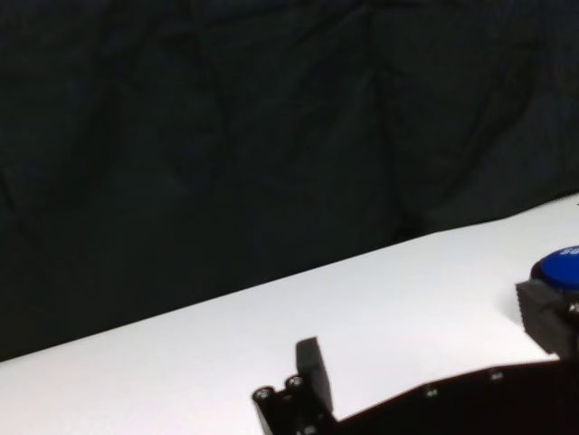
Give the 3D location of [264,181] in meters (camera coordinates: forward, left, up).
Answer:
(0.549, 0.032, 0.046)

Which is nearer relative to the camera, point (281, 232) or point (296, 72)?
point (296, 72)

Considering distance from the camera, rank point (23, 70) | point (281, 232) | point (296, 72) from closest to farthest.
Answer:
point (23, 70) < point (296, 72) < point (281, 232)

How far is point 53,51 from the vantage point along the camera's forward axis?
1.536 feet

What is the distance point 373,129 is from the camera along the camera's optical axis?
0.576 metres

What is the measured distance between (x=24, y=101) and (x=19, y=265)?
15.2 centimetres

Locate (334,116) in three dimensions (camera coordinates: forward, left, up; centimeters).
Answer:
(55.2, -3.9, 11.3)

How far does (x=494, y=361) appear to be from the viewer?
0.352 meters

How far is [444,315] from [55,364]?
359 millimetres

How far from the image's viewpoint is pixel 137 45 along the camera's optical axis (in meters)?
0.481

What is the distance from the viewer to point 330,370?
38.8cm

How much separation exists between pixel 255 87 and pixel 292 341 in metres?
0.238

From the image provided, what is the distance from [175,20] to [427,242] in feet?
1.106

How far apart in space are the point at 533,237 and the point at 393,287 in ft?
0.502

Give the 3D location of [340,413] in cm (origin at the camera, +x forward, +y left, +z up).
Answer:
(34.1, -2.8, -11.6)

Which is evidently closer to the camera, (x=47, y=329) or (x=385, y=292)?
(x=385, y=292)

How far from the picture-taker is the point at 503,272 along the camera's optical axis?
47.6 centimetres

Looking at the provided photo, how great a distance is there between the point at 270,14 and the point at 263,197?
17.3cm

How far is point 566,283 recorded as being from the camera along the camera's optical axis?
363 millimetres

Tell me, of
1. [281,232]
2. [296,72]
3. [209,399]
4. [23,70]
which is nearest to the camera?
[209,399]

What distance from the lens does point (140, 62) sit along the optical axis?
1.596 feet

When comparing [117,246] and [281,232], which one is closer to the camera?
[117,246]

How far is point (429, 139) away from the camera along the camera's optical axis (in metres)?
0.583
